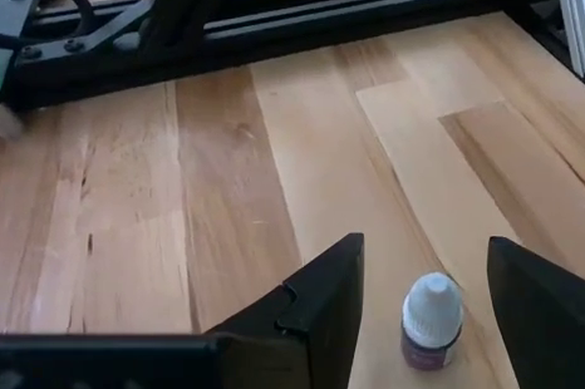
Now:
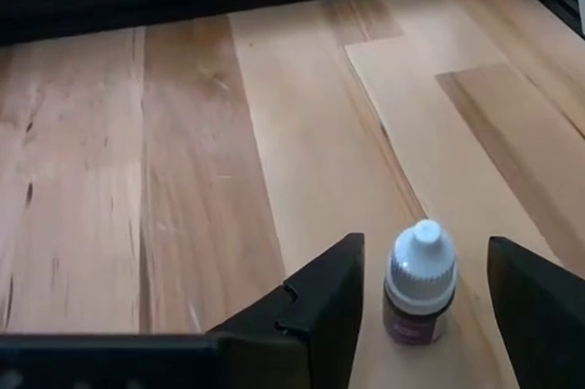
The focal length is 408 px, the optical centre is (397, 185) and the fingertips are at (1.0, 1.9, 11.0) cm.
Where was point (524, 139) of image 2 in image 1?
[521, 177]
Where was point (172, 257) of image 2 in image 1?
[217, 299]
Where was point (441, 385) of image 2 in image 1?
out of view
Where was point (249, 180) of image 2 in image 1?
[278, 224]
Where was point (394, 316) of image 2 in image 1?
[412, 349]
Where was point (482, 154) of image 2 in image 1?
[484, 193]
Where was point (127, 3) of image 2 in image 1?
[159, 61]
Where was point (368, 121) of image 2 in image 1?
[380, 165]
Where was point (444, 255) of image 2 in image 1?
[453, 300]
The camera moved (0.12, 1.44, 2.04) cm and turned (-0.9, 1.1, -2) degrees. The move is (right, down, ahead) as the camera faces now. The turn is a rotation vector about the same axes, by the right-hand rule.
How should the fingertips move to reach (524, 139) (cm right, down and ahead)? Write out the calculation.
In image 1: (521, 177)
Lens distortion: small
With the camera's turn undone = (521, 177) rotated by (0.9, -1.1, 2) degrees = (513, 175)
Shift in y = 175 - 139 = 36 px
Pixels from centre = 175 - 185 = -10 px
Depth = (focal length × move down - pixels from centre × move ahead) / shift = (408 × 1.44 - (-10) × 2.04) / 36 = (587.52 - (-20.4)) / 36 = 607.92 / 36 = 16.9 cm
Right of the camera = (x - centre x) × depth / focal length = (524 - 397) × 16.9 / 408 = 5.3 cm
Down from the camera = (y - centre y) × depth / focal length = (139 - 185) × 16.9 / 408 = -1.9 cm
From the fingertips = (right, down, depth) - fingertips = (5.3, -1.9, 16.9) - (1.0, 1.9, 11.0) = (4.3, -3.8, 5.9) cm
Would closing now pinch that exact spot? no
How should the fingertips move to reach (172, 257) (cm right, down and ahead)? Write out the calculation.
In image 1: (217, 299)
Lens distortion: small
With the camera's turn undone = (217, 299) rotated by (0.9, -1.1, 2) degrees = (205, 287)
Shift in x = 205 - 172 = 33 px
Pixels from centre = 205 - 397 = -192 px
Depth = (focal length × move right - pixels from centre × move ahead) / shift = (408 × 0.12 - (-192) × 2.04) / 33 = (48.96 - (-391.68)) / 33 = 440.64 / 33 = 13.4 cm
Right of the camera = (x - centre x) × depth / focal length = (172 - 397) × 13.4 / 408 = -7.4 cm
Down from the camera = (y - centre y) × depth / focal length = (257 - 185) × 13.4 / 408 = 2.4 cm
From the fingertips = (right, down, depth) - fingertips = (-7.4, 2.4, 13.4) - (1.0, 1.9, 11.0) = (-8.4, 0.5, 2.4) cm
Would closing now pinch that exact spot? no
